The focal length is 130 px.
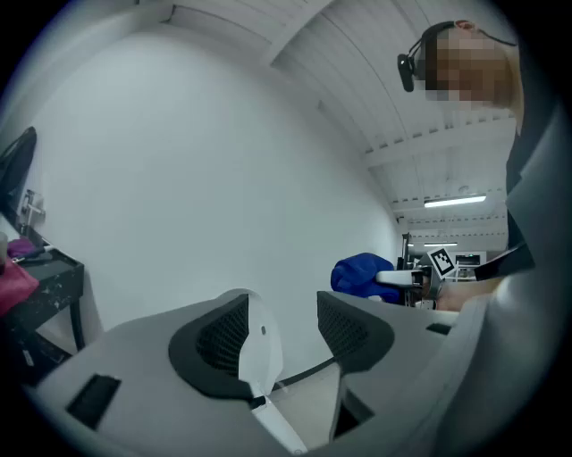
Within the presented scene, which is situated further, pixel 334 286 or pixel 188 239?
pixel 188 239

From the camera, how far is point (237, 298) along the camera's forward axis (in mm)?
85

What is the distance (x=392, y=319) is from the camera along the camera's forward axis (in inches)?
1.70

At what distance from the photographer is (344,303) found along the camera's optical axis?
0.070m

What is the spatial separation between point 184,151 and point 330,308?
2.213 ft

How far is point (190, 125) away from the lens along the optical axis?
0.439 meters

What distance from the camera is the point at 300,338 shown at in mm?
639

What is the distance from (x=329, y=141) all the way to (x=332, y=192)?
0.536 m

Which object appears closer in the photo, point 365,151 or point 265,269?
point 265,269

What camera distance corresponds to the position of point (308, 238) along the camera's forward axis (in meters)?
0.762

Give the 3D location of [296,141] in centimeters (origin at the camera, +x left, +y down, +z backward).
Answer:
(-6.6, -57.6, -81.0)

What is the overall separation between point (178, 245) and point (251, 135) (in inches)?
24.42

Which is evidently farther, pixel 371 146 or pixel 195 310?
pixel 371 146

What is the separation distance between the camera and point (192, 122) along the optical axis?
1.452ft

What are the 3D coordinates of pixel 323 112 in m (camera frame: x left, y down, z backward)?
(-0.383, -1.199, -1.131)

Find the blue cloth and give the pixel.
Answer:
(362, 272)

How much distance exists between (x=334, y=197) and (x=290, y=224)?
492 millimetres

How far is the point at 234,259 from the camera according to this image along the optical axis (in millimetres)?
513
